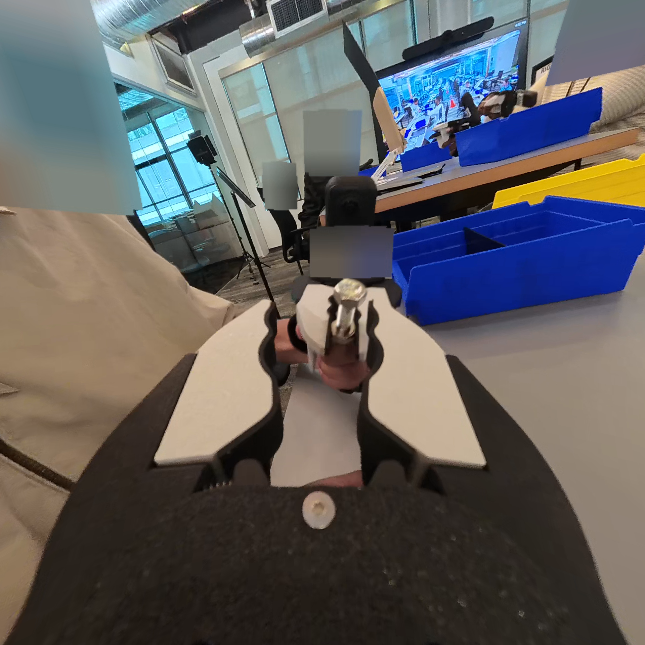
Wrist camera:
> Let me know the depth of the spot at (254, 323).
4.2 inches, roughly.
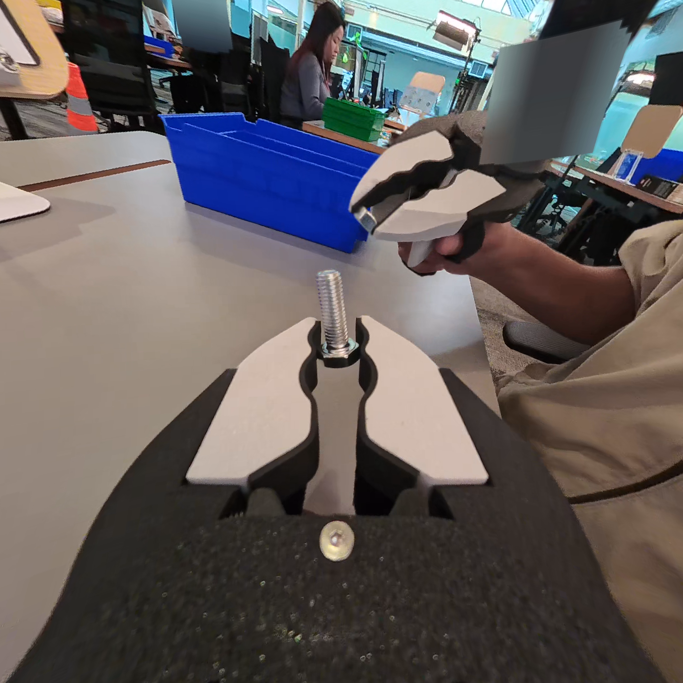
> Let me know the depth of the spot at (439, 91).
77.7 inches, roughly.
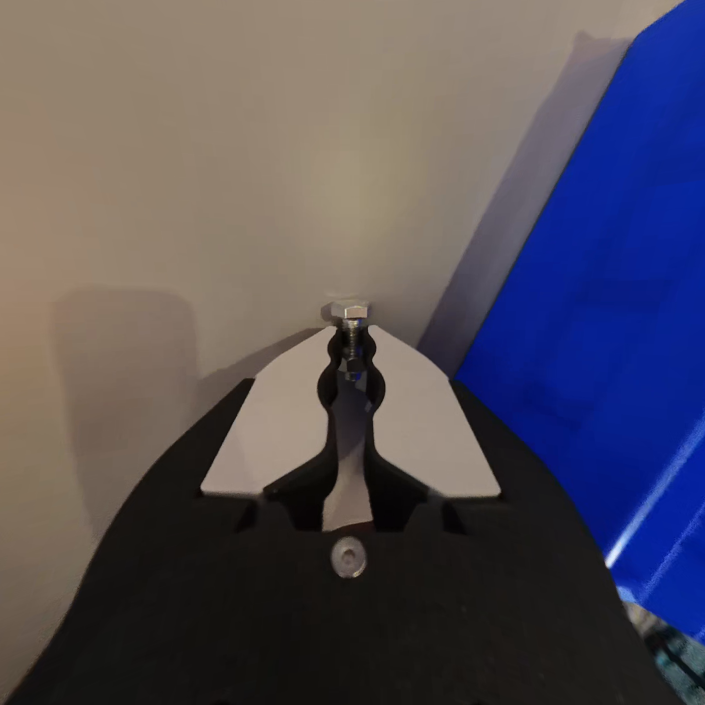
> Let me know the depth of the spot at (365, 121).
4.9 inches, roughly.
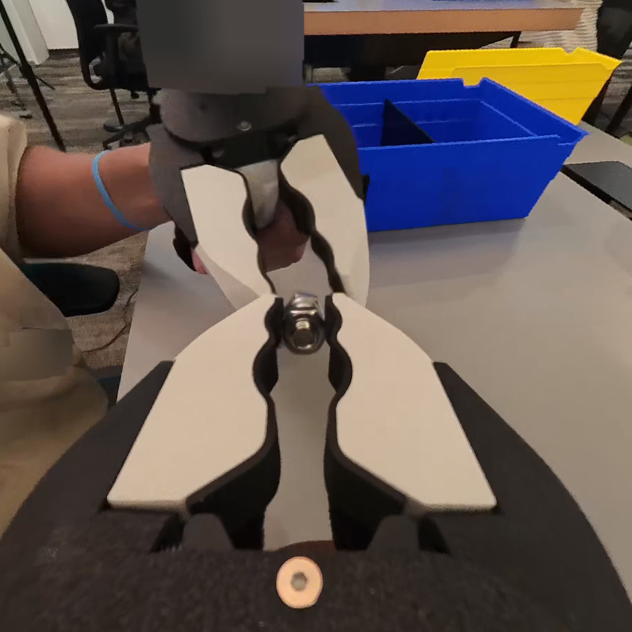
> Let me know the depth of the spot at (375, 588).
1.9 inches, roughly.
